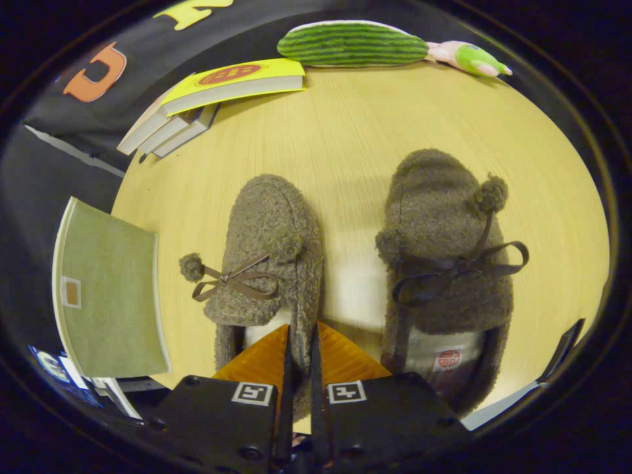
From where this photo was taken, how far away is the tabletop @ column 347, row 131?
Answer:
The camera sees the tabletop @ column 347, row 131 at a depth of 0.225 m.
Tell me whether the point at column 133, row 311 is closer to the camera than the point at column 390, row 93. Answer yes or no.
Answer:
Yes
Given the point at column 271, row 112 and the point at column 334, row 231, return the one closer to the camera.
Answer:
Comparing how far the point at column 271, row 112 and the point at column 334, row 231 are from the camera, the nearer is the point at column 334, row 231.
